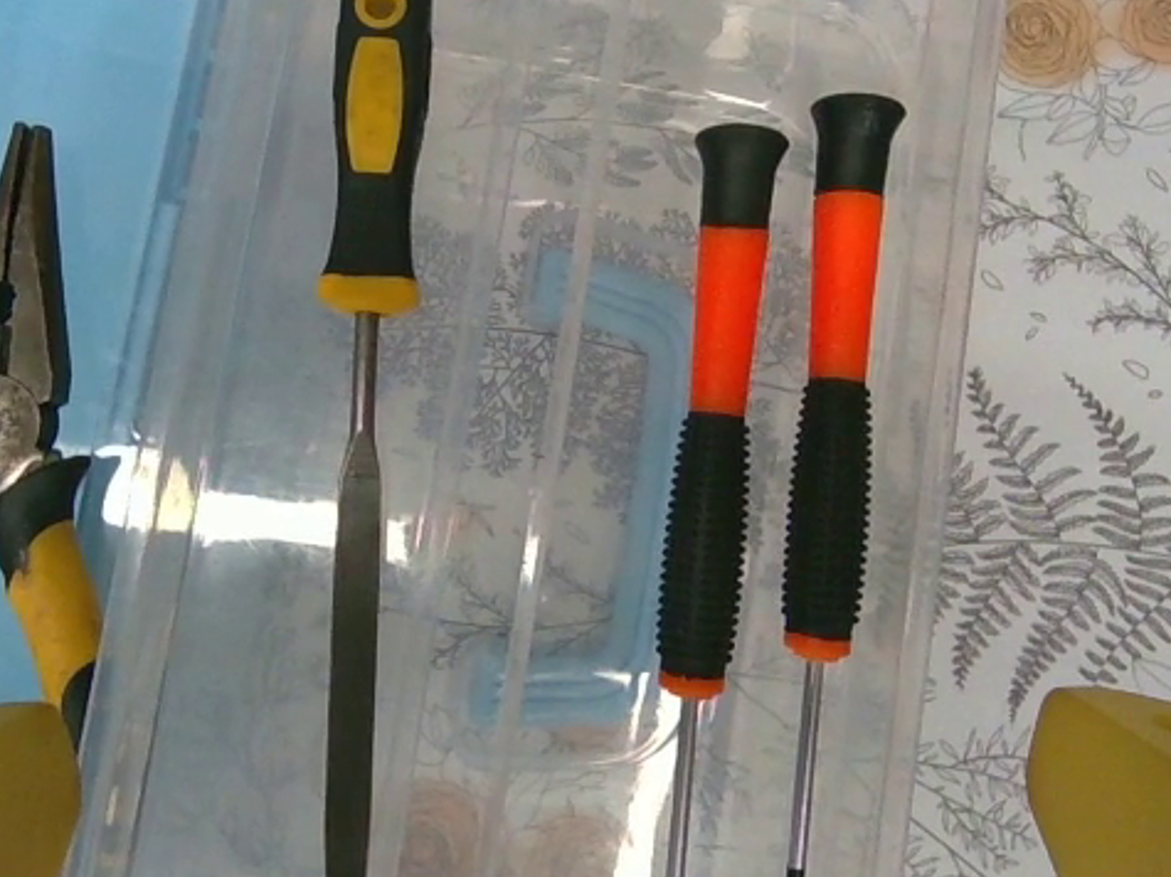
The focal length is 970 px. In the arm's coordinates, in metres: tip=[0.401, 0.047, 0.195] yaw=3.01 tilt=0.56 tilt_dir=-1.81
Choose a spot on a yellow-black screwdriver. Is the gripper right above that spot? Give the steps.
Yellow-black screwdriver: at (368, 284)
Where the gripper would land: (504, 581)
Offset right in the image ~ -0.025 m
Offset up in the image ~ 0.058 m
Image right, in the arm's axes = (cos(yaw), sin(yaw)) = (cos(3.01), sin(3.01)) = (-0.991, 0.131)
Image up, in the arm's axes = (-sin(yaw), cos(yaw)) = (-0.131, -0.991)
Move = offset right * image right + offset up * image up = -0.025 * (-0.991, 0.131) + 0.058 * (-0.131, -0.991) = (0.017, -0.061) m
Goal = tip + move = (0.401, 0.047) + (0.017, -0.061) = (0.418, -0.014) m
Length of the move = sqrt(0.017**2 + (-0.061)**2) = 0.063 m
Lined up (within 0.02 m)? 0.063 >= 0.02, so no
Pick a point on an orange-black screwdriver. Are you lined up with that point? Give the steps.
Orange-black screwdriver: at (856, 124)
Where the gripper would land: (504, 581)
Offset right in the image ~ 0.056 m
Offset up in the image ~ 0.085 m
Image right, in the arm's axes = (cos(yaw), sin(yaw)) = (cos(3.01), sin(3.01)) = (-0.991, 0.131)
Image up, in the arm's axes = (-sin(yaw), cos(yaw)) = (-0.131, -0.991)
Move = offset right * image right + offset up * image up = 0.056 * (-0.991, 0.131) + 0.085 * (-0.131, -0.991) = (-0.067, -0.077) m
Goal = tip + move = (0.401, 0.047) + (-0.067, -0.077) = (0.334, -0.030) m
Length of the move = sqrt((-0.067)**2 + (-0.077)**2) = 0.102 m
Lined up (within 0.02 m)? 0.102 >= 0.02, so no
